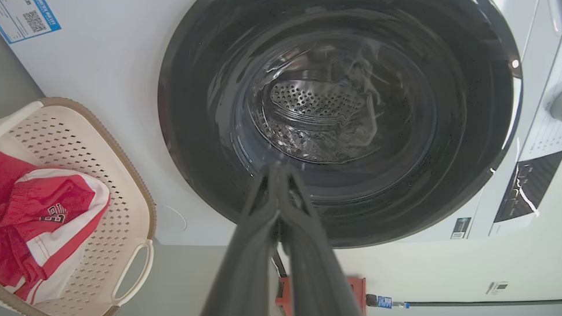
Point [179, 147] and point [161, 222]: how much farther off is the second one (inches)?
8.3in

Find the depth of point [17, 4]. Give it in inches.
15.2in

What's the spatial distance between point [17, 133] and point [131, 175] (inches)?
6.9in

Distance, point [17, 4] to point [179, 147] (inches)?
12.0in

what depth is point [131, 175] at
Give it in inches.
19.9in

